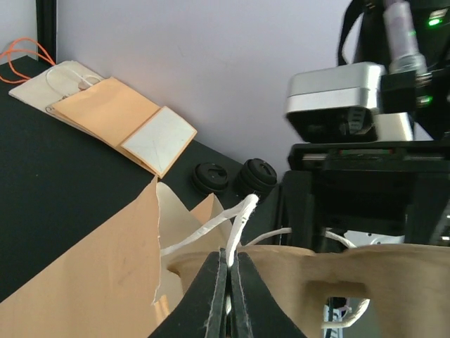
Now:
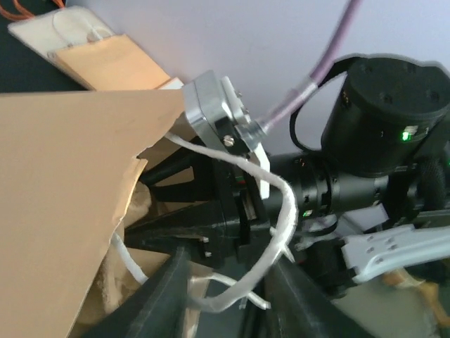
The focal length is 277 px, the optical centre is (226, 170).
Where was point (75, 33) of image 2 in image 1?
[67, 85]
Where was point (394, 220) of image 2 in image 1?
moved
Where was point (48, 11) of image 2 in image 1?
[42, 71]
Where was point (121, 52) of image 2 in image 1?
[111, 93]
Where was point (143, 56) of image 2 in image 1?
[131, 93]
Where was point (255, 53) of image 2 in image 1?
[231, 70]
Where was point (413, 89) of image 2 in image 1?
moved
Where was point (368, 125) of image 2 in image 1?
moved
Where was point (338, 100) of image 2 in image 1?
moved
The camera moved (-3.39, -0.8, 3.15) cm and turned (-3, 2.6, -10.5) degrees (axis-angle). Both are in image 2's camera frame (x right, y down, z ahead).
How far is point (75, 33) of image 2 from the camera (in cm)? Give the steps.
Match in image 1: (67, 85)
Lens distortion: small
Without the rotation = (67, 85) rotated by (3, -2.6, 10.5) degrees = (67, 36)
Disparity in x = 67 − 75 = -8 px, too small to triangulate
Estimated depth ≈ 58.8 cm
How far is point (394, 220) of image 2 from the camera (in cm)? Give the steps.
Match in image 1: it moved, so can't triangulate
Estimated depth ≈ 22.1 cm
